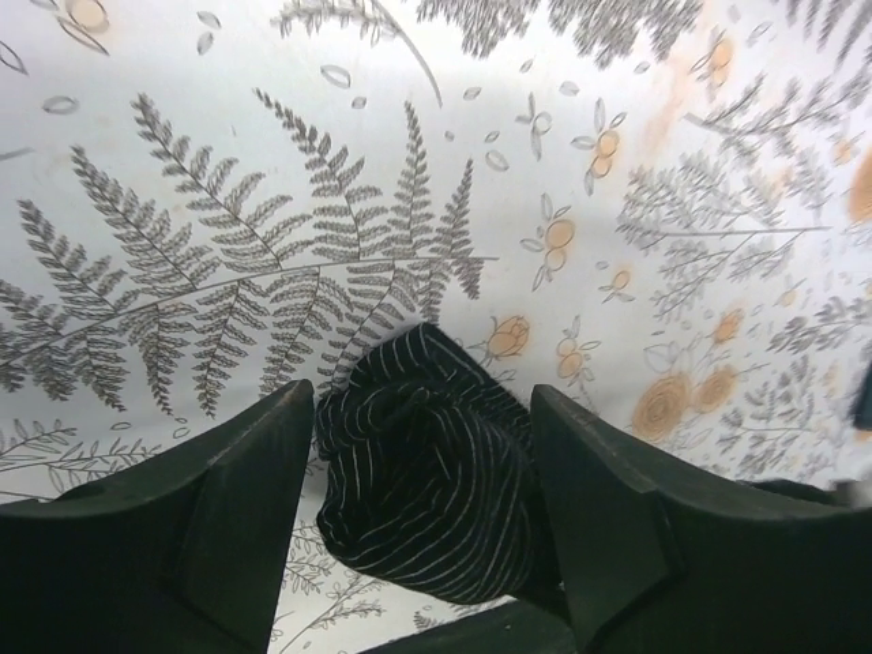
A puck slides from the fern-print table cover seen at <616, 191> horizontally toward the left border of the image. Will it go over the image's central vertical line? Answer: Yes.
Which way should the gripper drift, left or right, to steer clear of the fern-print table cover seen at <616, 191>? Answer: Left.
